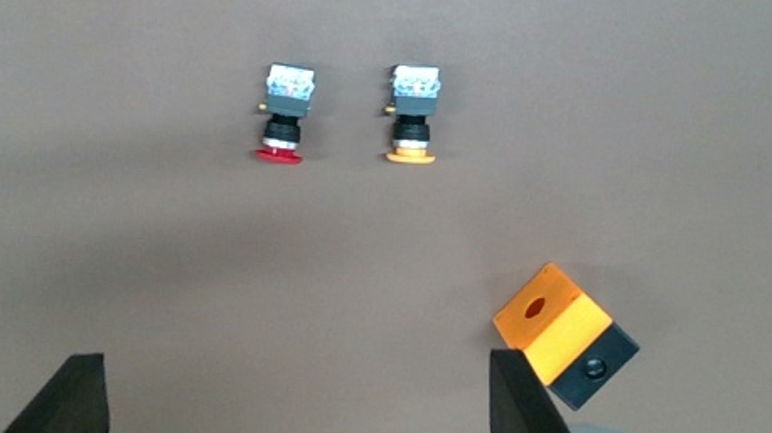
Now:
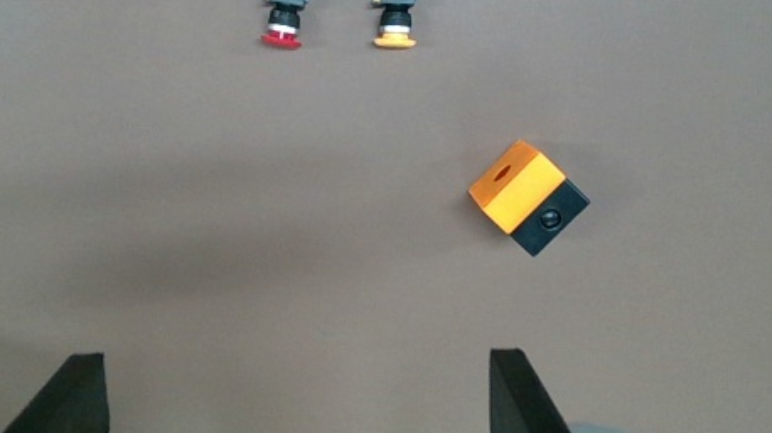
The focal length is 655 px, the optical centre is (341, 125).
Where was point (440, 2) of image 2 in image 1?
[461, 108]
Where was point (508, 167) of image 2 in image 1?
[541, 301]
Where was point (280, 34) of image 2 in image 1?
[278, 150]
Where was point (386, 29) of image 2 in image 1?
[401, 144]
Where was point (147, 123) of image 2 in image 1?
[122, 247]
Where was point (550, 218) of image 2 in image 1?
[594, 366]
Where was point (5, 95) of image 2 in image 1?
out of view
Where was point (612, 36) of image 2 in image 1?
[654, 145]
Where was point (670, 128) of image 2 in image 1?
[718, 247]
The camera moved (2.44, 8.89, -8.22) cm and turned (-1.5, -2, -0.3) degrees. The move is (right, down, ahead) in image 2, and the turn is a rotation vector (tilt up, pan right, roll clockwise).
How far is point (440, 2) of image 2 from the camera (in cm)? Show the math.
Same point in image 1: (461, 108)
Lens distortion: small
Without the rotation = (461, 108) rotated by (1.5, 2, 0.3) degrees = (485, 91)
Shift in y = 91 − 2 = 89 px
Pixels from centre = 91 − 125 = -34 px
Depth = (focal length × move down − pixels from centre × move ahead) / shift = (655 × 8.89 − (-34) × (-8.22)) / 89 = (5822.95 − 279.48) / 89 = 5543.47 / 89 = 62.3 cm
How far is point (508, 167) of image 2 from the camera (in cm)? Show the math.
Same point in image 1: (541, 301)
Lens distortion: small
Without the rotation = (541, 301) rotated by (1.5, 2, 0.3) degrees = (564, 286)
Shift in y = 286 − 167 = 119 px
Pixels from centre = 286 − 125 = 161 px
Depth = (focal length × move down − pixels from centre × move ahead) / shift = (655 × 8.89 − 161 × (-8.22)) / 119 = (5822.95 − (-1323.42)) / 119 = 7146.37 / 119 = 60.1 cm
